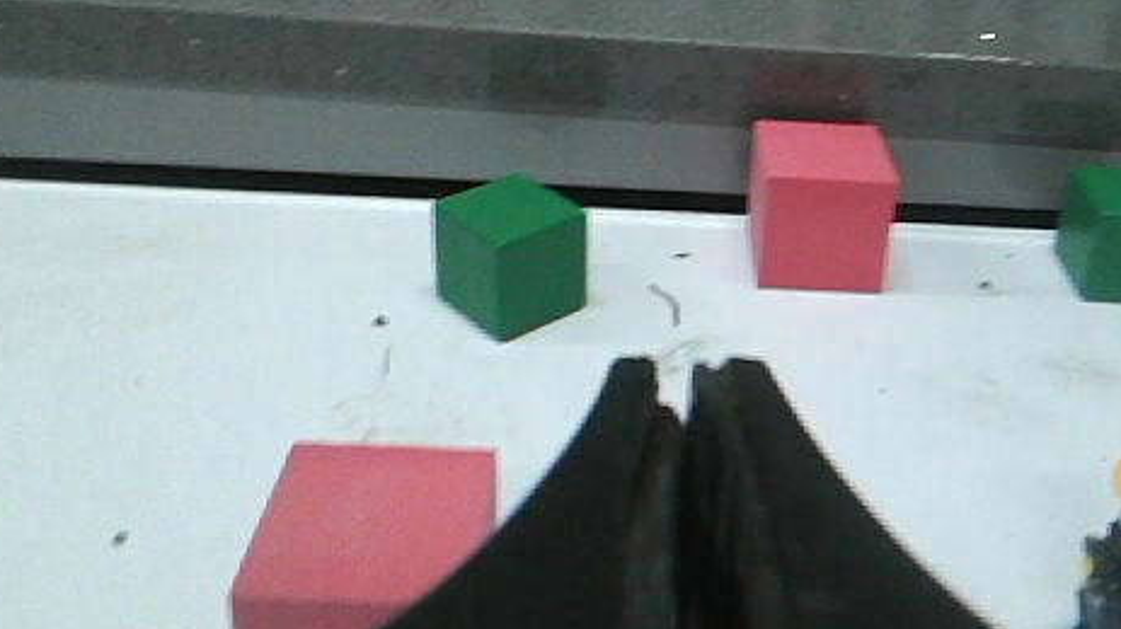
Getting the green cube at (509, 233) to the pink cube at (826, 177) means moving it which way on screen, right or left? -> Right.
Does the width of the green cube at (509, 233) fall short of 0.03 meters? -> No.
